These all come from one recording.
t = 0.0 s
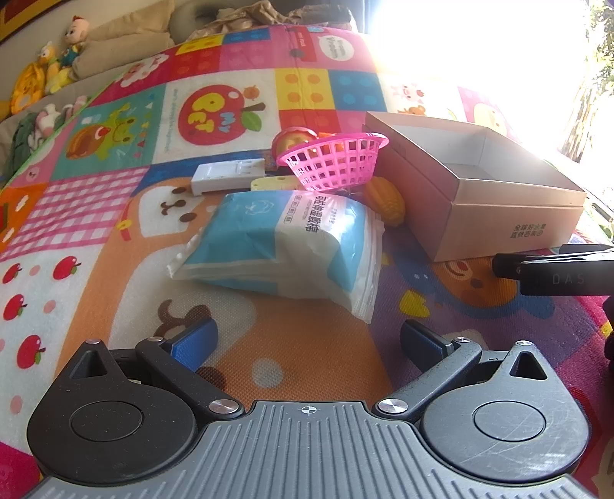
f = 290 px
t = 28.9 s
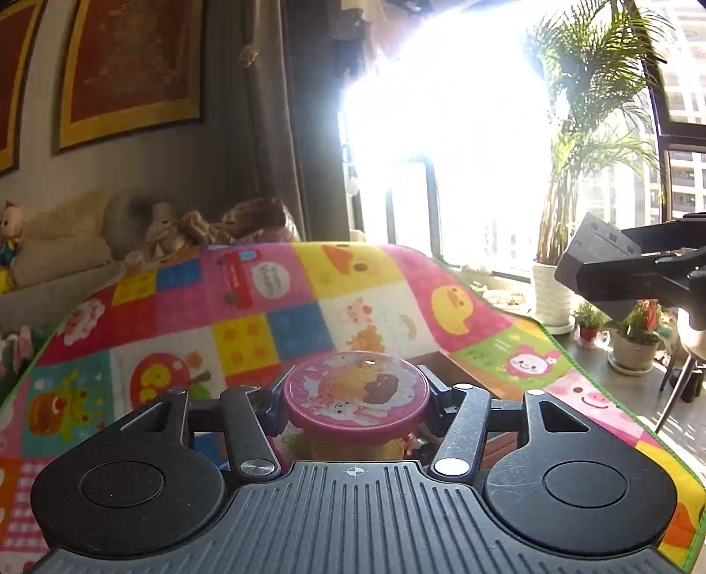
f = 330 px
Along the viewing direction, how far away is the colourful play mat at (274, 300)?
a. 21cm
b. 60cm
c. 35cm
b
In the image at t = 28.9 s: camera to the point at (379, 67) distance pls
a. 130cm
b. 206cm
b
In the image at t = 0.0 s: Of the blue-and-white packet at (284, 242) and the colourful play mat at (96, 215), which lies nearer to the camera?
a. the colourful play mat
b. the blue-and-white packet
b
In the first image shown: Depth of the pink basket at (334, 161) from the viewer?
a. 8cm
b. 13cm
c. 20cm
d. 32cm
c
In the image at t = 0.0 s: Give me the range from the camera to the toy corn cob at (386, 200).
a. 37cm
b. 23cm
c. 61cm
b
